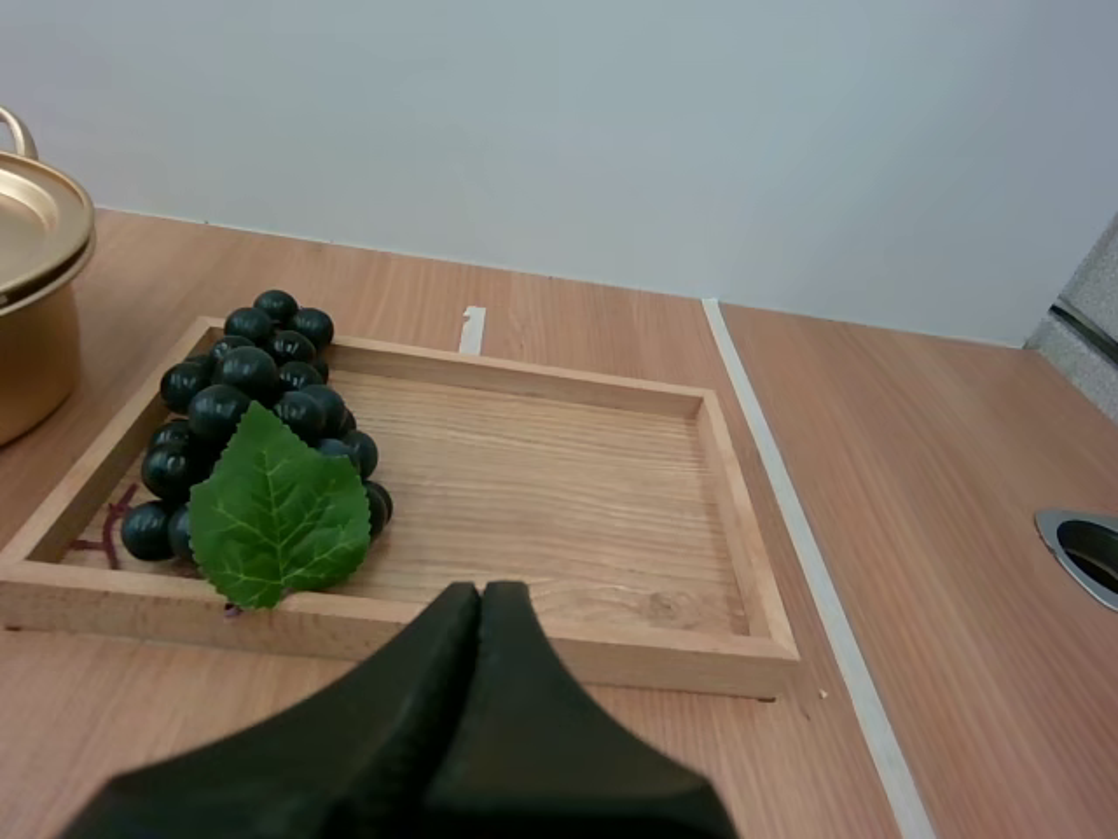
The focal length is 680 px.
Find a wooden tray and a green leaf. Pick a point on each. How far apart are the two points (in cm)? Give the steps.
Wooden tray: pixel (577, 507), depth ≈ 29.4 cm
Green leaf: pixel (282, 507), depth ≈ 21.0 cm
Gap across the image ≈ 9.4 cm
Depth gap = 29.4 - 21.0 = 8.4 cm
Distance = √(gap across the image² + depth gap²) = √(9.4² + 8.4²) = 12.6 cm
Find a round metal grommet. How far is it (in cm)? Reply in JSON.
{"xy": [1092, 551], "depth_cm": 34.5}
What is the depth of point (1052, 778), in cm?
24.1
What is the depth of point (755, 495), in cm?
33.4
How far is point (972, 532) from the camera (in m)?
0.341
